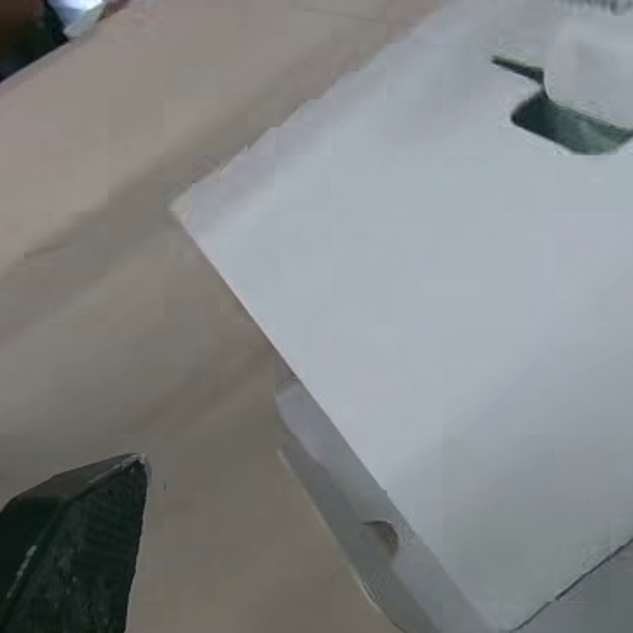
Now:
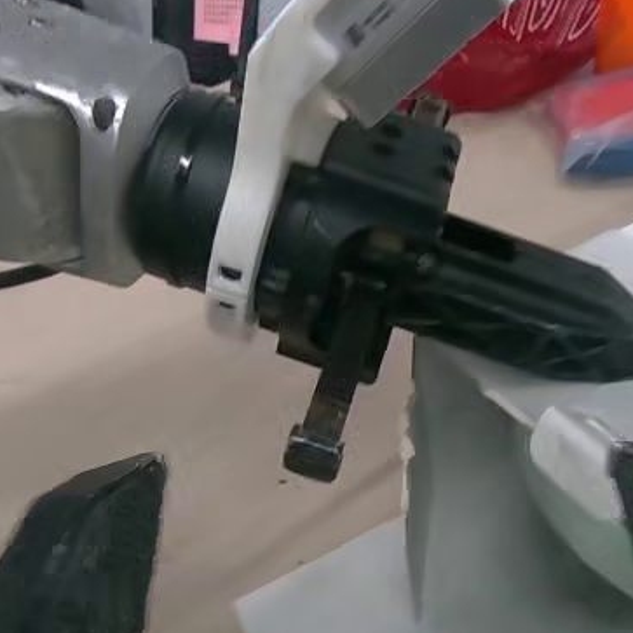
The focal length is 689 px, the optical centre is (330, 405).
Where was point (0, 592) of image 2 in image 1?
on the gripper
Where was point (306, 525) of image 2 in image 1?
hidden
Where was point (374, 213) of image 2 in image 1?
out of view
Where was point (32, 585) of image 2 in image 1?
on the gripper
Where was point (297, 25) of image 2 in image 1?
out of view
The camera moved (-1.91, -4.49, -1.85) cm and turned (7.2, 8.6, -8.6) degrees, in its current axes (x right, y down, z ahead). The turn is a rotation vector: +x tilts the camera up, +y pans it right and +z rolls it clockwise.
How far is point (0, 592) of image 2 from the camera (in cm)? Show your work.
In image 1: it moves with the camera, so can't triangulate
Depth ≈ 6.3 cm
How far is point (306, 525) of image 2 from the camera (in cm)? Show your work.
In image 1: hidden, so can't triangulate
Depth ≈ 28.0 cm
